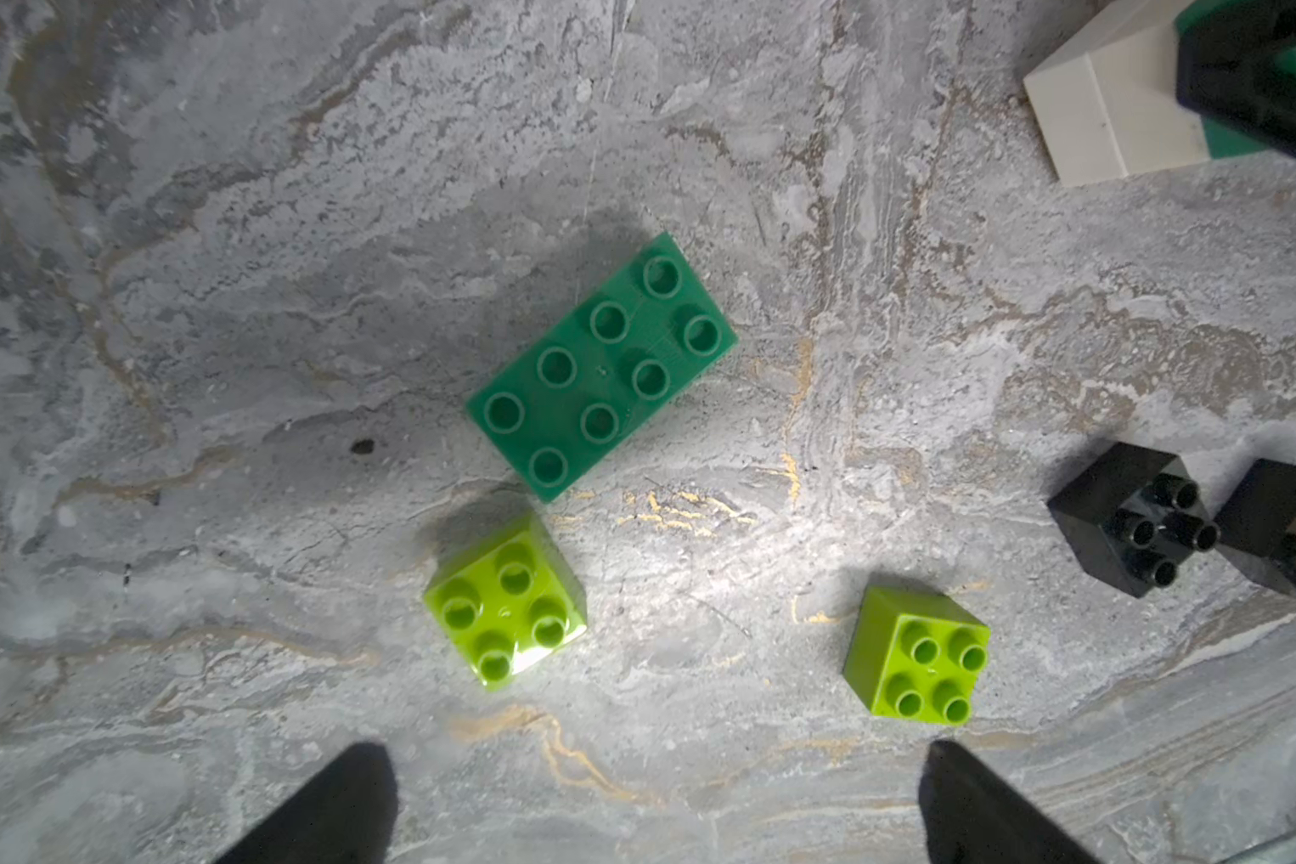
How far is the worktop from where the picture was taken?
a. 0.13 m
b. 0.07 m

a

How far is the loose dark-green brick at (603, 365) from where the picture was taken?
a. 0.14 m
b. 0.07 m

a

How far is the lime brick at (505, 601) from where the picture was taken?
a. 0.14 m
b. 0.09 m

a

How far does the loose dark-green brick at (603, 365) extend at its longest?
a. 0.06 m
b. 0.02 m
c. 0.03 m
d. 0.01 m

a

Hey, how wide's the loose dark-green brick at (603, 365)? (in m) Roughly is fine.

0.03 m

